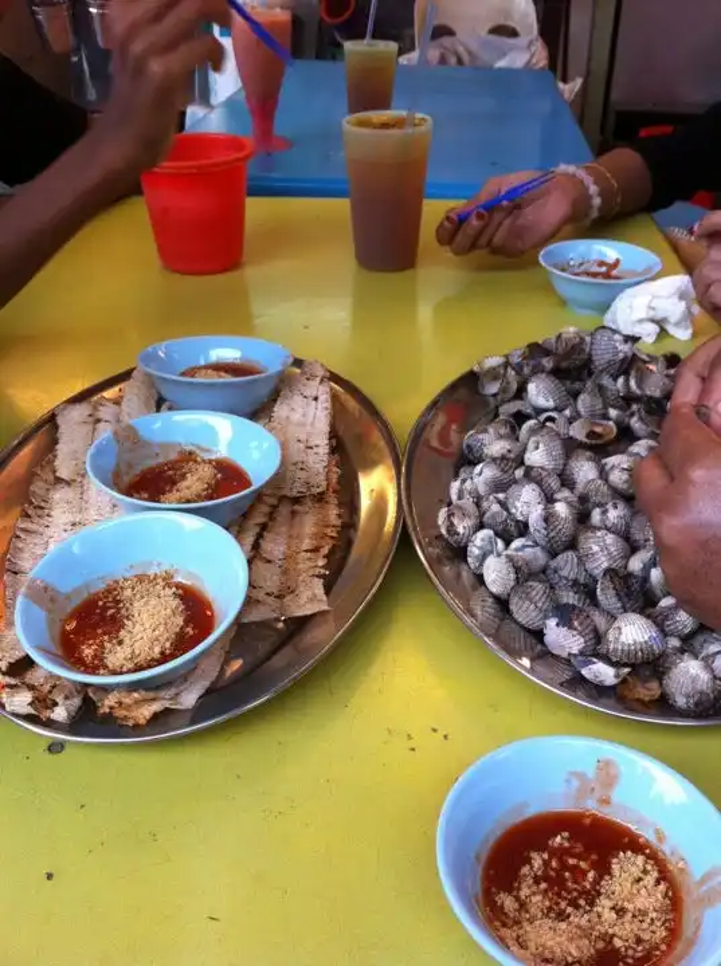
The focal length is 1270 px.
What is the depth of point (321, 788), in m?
0.648
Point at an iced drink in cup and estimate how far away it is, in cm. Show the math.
Position in the image: (387, 185)
Edges: (386, 270), (387, 112)
Size in the image = √((387 - 386)² + (270 - 112)²) = 158 px
True size ≈ 12.6 cm
Depth = focal length · true size / size in the image = 1270 · 12.6 / 158 = 101.3 cm
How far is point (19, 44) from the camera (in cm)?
128.2
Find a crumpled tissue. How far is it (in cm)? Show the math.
Position in the image: (655, 309)
Edges: (603, 321), (694, 301)
Size in the image = √((694 - 603)² + (321 - 301)²) = 93 px
True size ≈ 6.9 cm
Depth = focal length · true size / size in the image = 1270 · 6.9 / 93 = 94.2 cm
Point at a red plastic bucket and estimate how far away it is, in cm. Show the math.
Position in the image: (200, 203)
Edges: (192, 274), (207, 134)
Size in the image = √((207 - 192)² + (274 - 134)²) = 141 px
True size ≈ 11.3 cm
Depth = focal length · true size / size in the image = 1270 · 11.3 / 141 = 101.8 cm
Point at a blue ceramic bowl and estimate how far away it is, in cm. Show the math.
Position in the image: (130, 558)
Edges: (15, 620), (241, 550)
Size in the image = √((241 - 15)² + (620 - 550)²) = 237 px
True size ≈ 13.0 cm
Depth = focal length · true size / size in the image = 1270 · 13.0 / 237 = 69.7 cm
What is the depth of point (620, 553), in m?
0.711
